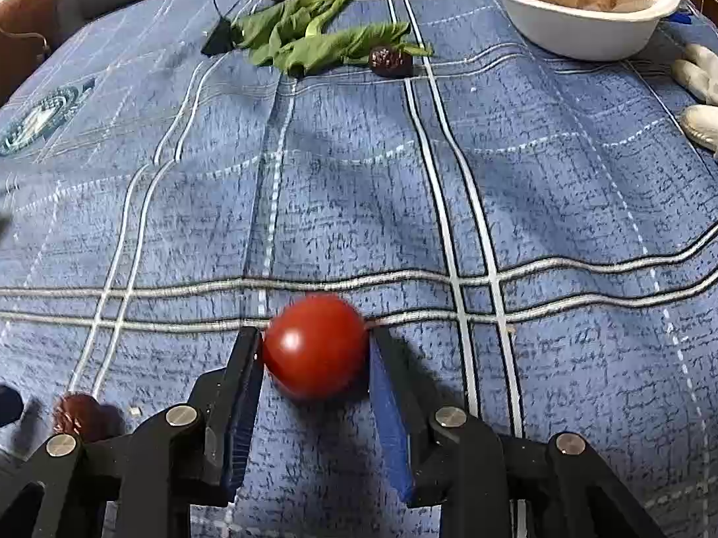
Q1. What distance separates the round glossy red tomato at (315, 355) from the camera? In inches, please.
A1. 4 inches or so.

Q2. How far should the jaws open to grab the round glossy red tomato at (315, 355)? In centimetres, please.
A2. I'd estimate 3 centimetres.

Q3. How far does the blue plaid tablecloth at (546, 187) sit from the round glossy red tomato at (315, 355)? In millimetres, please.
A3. I'd say 117 millimetres.

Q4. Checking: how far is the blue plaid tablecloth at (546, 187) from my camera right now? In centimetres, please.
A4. 15 centimetres.

